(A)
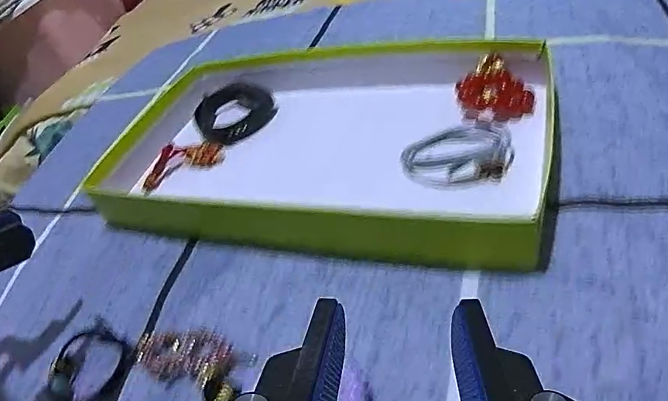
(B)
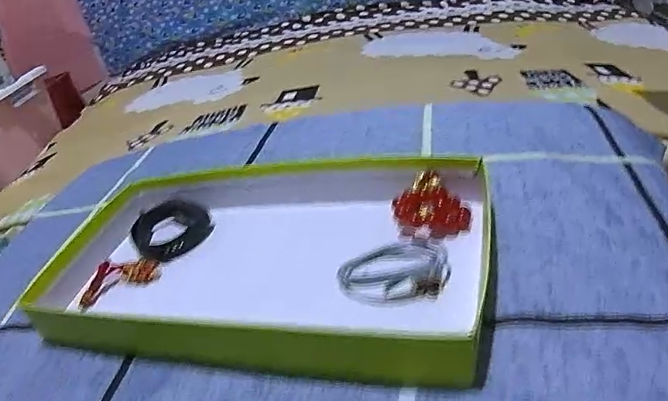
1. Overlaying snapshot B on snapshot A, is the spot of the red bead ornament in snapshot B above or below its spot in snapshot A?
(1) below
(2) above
1
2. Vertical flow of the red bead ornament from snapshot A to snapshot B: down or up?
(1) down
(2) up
1
